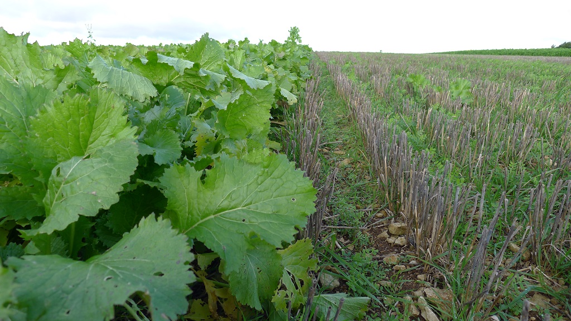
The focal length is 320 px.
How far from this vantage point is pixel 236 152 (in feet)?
5.11

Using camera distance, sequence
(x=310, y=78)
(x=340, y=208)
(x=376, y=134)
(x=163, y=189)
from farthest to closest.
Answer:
(x=310, y=78), (x=376, y=134), (x=340, y=208), (x=163, y=189)

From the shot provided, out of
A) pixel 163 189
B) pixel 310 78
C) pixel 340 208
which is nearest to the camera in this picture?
pixel 163 189

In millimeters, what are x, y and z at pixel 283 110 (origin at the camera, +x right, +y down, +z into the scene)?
(-26, -684, 4383)

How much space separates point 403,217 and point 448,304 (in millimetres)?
769

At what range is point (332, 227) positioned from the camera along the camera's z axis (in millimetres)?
2307

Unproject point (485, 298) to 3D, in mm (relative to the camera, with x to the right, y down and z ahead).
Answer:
(993, 685, 1605)

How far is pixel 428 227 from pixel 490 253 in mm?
497

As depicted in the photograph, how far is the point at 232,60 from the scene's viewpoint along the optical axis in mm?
2672

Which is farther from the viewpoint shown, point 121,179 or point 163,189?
point 163,189

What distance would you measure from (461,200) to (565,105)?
171 inches

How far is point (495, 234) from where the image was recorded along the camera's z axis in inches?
87.0

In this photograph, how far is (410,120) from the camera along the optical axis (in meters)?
4.08

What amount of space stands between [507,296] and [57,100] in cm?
216

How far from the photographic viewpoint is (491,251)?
2102 millimetres

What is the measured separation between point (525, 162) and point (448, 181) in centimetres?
121

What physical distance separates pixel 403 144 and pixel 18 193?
2.77 metres

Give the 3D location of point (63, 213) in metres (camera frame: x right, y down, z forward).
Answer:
(-0.60, 0.14, 0.87)

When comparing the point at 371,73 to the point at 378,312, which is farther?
the point at 371,73

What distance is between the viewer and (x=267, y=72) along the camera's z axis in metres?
3.73

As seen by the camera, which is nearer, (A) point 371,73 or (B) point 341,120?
(B) point 341,120

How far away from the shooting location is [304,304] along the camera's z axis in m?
1.50

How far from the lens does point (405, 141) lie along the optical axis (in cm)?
279
